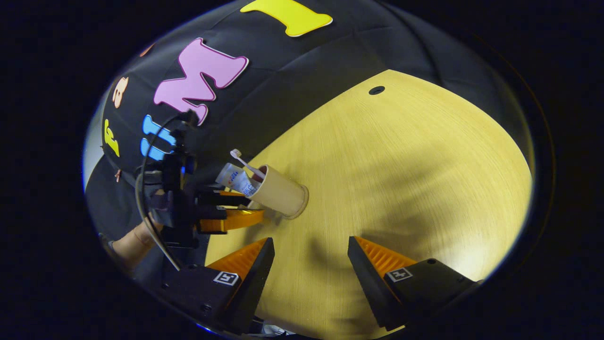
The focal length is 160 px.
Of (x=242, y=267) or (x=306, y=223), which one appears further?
(x=306, y=223)

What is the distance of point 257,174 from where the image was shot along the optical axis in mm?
266

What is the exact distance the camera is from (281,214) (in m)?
0.318

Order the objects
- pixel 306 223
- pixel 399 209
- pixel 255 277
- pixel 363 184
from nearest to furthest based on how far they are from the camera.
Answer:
1. pixel 255 277
2. pixel 399 209
3. pixel 363 184
4. pixel 306 223

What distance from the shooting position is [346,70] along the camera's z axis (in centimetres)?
39.3

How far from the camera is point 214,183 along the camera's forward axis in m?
0.825

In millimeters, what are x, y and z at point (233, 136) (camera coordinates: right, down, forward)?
(-292, -181, 569)

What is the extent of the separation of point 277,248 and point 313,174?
0.190 m

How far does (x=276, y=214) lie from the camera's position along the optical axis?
33.2 centimetres

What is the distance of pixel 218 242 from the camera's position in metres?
0.484

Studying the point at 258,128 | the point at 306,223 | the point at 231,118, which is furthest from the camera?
the point at 258,128

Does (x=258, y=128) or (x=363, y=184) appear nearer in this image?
(x=363, y=184)

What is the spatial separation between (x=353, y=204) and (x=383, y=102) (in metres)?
0.285

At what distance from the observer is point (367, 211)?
0.189 m

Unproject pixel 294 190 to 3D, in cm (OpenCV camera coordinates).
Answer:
(-1.6, 3.4, 28.0)

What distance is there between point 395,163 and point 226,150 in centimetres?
66.4

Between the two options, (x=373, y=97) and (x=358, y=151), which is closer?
(x=358, y=151)

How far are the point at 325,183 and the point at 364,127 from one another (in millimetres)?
159

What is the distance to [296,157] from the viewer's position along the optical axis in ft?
1.371

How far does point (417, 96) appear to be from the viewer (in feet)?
0.713

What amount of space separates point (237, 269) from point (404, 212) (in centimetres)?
18.5

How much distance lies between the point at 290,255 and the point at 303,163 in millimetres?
240

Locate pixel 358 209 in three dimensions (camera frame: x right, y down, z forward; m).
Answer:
(0.079, 0.057, 0.200)
